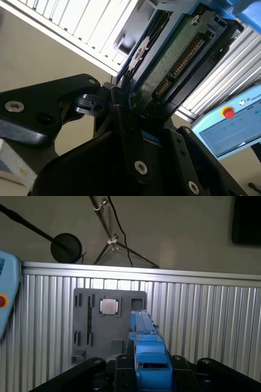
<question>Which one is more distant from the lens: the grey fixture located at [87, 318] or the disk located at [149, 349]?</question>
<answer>The grey fixture.</answer>
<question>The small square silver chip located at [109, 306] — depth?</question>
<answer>44.3 cm.</answer>
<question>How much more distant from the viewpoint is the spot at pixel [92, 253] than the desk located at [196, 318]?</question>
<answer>77.6 cm.</answer>
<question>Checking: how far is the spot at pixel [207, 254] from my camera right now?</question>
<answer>127.7 cm.</answer>
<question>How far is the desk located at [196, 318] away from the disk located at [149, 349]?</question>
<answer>39.8 cm.</answer>
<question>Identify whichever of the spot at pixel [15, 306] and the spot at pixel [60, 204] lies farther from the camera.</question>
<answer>The spot at pixel [60, 204].</answer>
